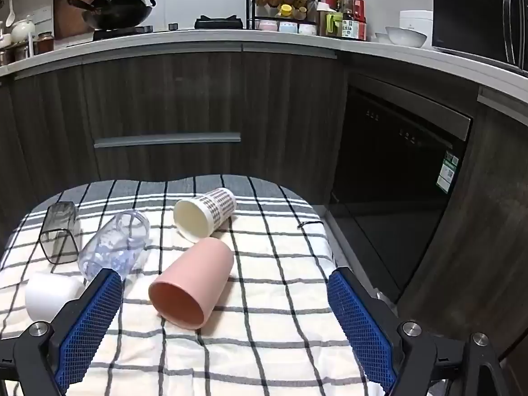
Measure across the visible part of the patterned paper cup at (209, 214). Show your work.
True span ≈ 10.9 cm
Edges: (176, 225), (237, 205)
Span in the image = √((237 − 176)² + (225 − 205)²) = 64 px
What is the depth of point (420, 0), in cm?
73.1
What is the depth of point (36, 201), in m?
1.14
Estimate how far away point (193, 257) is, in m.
0.32
